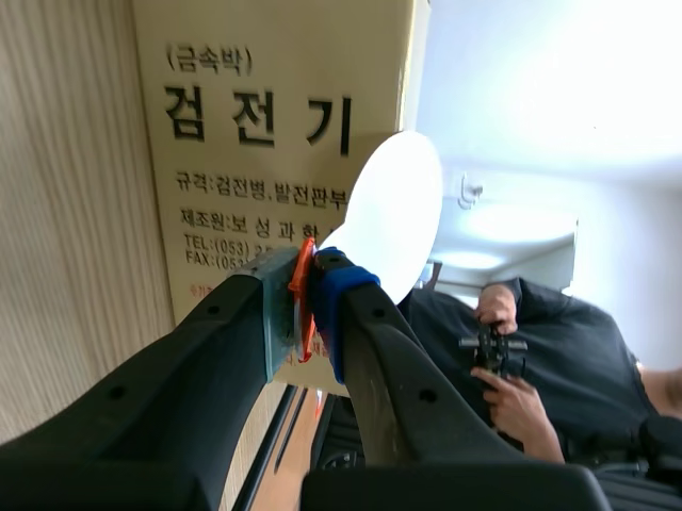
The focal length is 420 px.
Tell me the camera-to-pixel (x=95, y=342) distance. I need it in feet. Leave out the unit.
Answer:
0.5
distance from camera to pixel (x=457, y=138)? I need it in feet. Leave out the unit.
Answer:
8.0
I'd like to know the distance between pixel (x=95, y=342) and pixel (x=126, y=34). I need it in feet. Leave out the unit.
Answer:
0.4
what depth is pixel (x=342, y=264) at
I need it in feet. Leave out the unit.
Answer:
0.4
